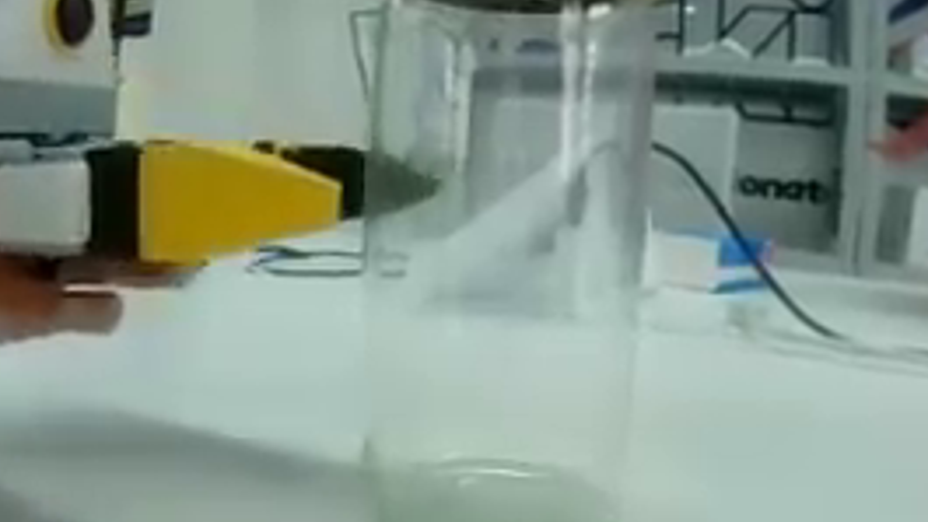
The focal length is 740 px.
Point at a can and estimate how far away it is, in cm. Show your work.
Position in the image: (492, 253)
Opposite edges: (366, 202), (646, 219)
Span in the image = √((646 - 366)² + (219 - 202)²) = 281 px
Actual span ≈ 7.2 cm
Distance = focal length × actual span / span in the image = 740 × 7.2 / 281 = 19.0 cm
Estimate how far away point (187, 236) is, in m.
0.151
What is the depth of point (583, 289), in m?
0.179
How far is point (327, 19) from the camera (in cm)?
295.8
